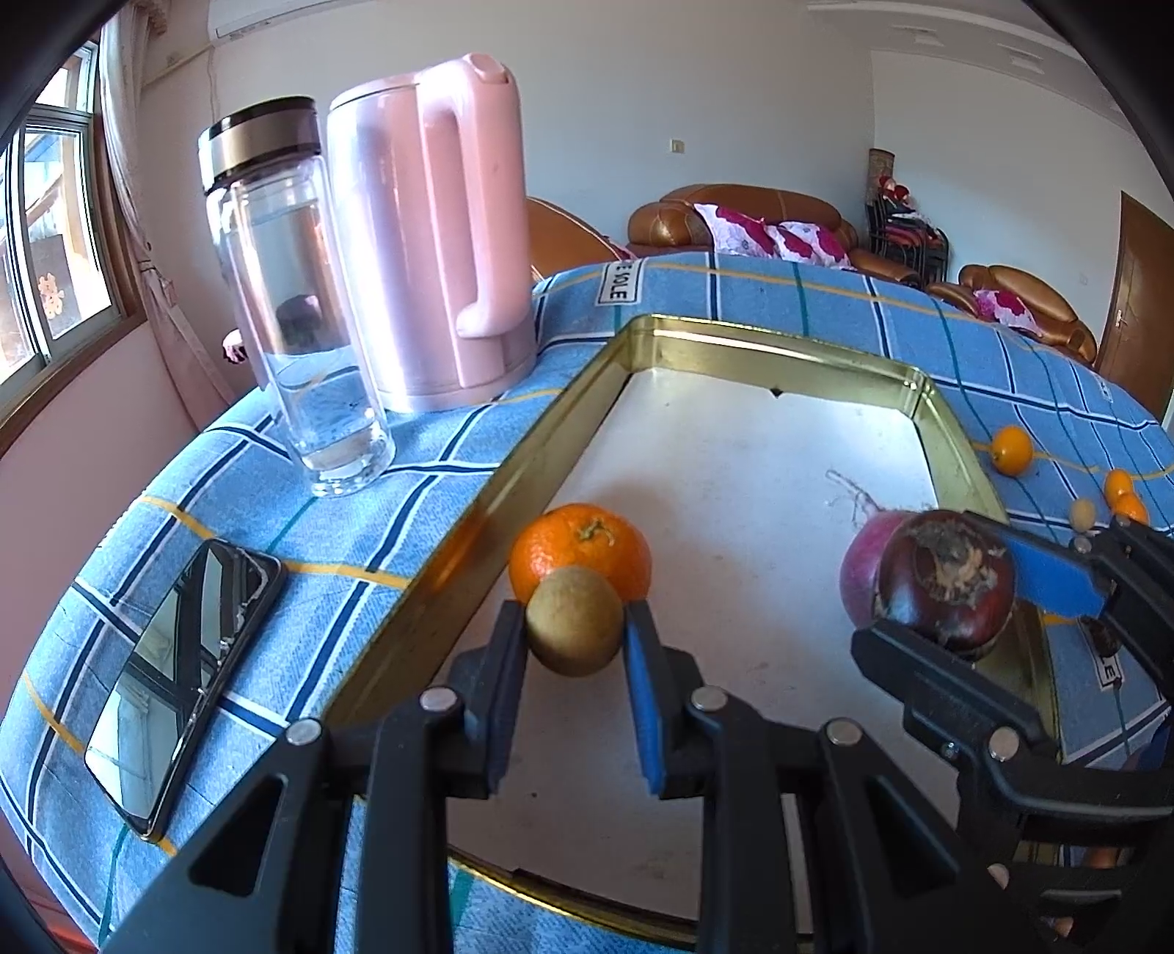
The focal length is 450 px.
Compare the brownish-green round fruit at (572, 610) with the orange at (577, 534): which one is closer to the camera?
the brownish-green round fruit
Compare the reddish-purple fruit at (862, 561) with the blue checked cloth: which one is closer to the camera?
the reddish-purple fruit
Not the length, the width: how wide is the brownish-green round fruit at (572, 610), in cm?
2.4 centimeters
